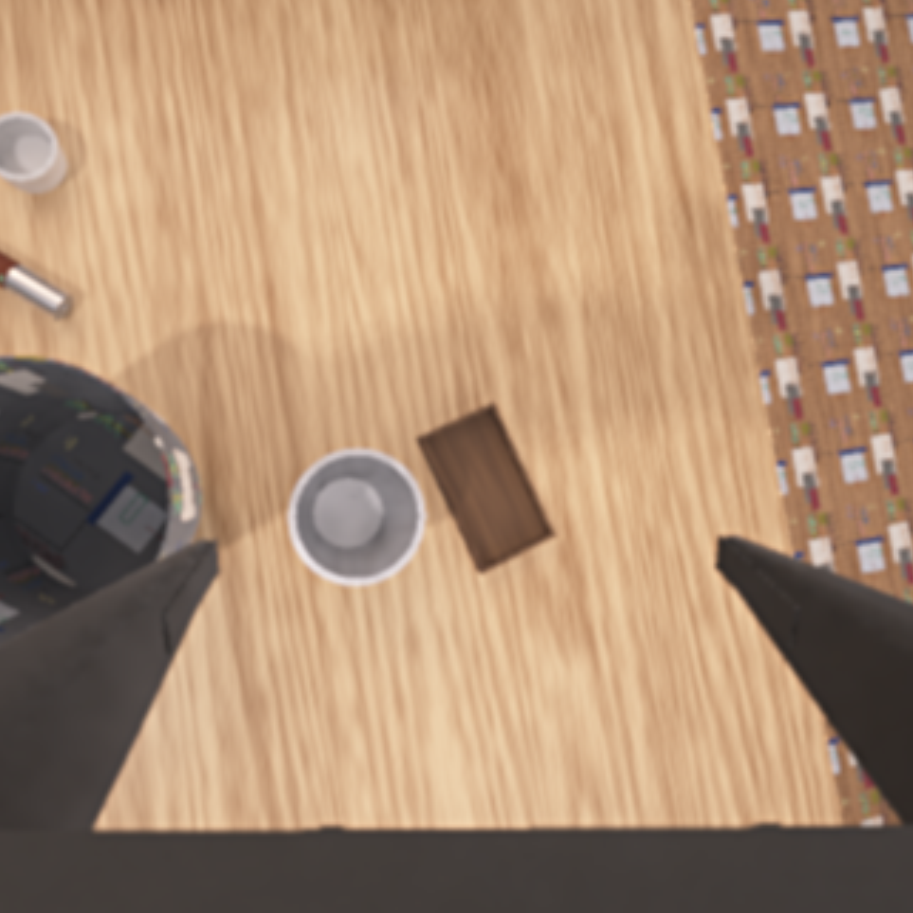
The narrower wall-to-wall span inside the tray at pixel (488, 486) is 4.9 centimeters.
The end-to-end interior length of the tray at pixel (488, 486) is 8.9 centimeters.
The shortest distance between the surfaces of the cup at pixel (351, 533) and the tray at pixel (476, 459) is 3.3 centimeters.
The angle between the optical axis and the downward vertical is 13 deg.
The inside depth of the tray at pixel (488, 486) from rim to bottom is 0.8 centimeters.
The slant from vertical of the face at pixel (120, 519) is 90 deg.
